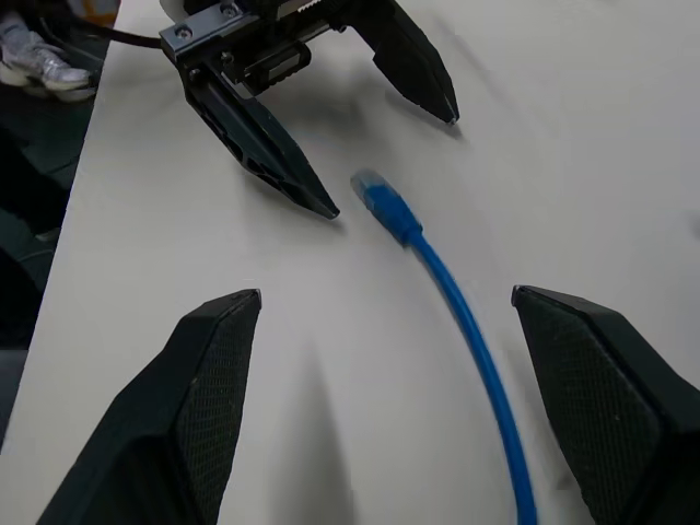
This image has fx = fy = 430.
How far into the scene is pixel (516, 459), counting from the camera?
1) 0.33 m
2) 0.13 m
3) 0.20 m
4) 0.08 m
2
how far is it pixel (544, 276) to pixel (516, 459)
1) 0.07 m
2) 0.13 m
1
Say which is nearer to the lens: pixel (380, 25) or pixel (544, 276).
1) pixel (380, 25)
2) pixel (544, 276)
2
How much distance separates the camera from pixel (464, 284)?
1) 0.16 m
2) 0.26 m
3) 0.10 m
1
